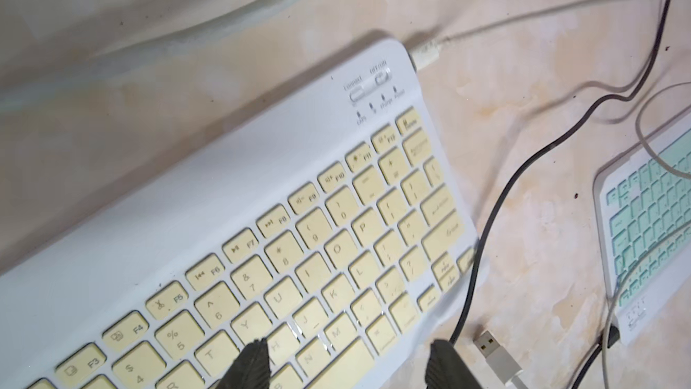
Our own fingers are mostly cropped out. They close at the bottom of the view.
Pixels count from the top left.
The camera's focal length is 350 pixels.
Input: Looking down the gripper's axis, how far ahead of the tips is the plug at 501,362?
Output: 3 inches.
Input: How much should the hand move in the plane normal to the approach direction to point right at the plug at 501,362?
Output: Right 4 inches, then down 5 inches.
